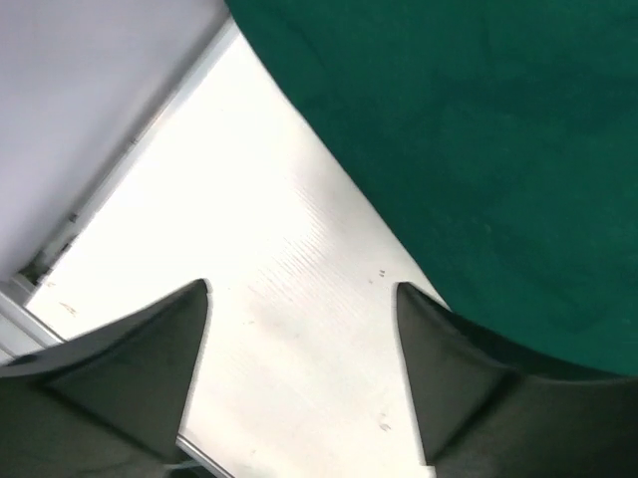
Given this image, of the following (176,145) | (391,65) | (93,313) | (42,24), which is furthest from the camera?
(93,313)

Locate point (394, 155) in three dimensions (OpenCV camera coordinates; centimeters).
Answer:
(5.2, -5.9, 26.3)

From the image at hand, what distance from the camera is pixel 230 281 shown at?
30.1 centimetres

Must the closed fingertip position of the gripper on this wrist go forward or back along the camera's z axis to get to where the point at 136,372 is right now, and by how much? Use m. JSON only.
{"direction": "back", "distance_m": 0.060}

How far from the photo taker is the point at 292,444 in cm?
33.6

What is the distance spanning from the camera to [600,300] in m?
0.263

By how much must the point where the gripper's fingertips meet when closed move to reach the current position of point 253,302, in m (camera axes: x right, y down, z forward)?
(-0.044, 0.028, 0.155)

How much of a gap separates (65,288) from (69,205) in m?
0.070

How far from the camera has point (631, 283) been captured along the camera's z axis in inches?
10.17

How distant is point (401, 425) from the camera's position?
1.053ft

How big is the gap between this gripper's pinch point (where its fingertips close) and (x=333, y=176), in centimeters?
14.0

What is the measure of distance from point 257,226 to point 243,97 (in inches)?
3.55

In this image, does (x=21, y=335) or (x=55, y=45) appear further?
(x=21, y=335)

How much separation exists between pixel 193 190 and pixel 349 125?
4.75 inches

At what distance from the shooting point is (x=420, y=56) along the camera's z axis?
24.7cm

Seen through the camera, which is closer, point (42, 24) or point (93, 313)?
point (42, 24)

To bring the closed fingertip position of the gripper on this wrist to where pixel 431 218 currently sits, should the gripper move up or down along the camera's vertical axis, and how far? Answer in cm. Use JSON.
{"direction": "up", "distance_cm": 3.4}

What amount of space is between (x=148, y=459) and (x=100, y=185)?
0.251m

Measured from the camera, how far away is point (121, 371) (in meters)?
0.083

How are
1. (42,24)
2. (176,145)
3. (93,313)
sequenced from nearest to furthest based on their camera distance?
(42,24) → (176,145) → (93,313)

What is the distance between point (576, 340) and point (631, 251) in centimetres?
6.9

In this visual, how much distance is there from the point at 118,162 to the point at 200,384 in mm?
190

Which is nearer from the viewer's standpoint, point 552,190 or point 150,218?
point 552,190

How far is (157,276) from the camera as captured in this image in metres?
0.306

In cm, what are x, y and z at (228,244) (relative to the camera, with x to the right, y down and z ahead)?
(-6.6, 0.1, 29.3)

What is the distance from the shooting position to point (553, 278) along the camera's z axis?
26.7cm

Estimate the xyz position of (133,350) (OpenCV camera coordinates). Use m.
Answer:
(-0.042, 0.024, 0.088)
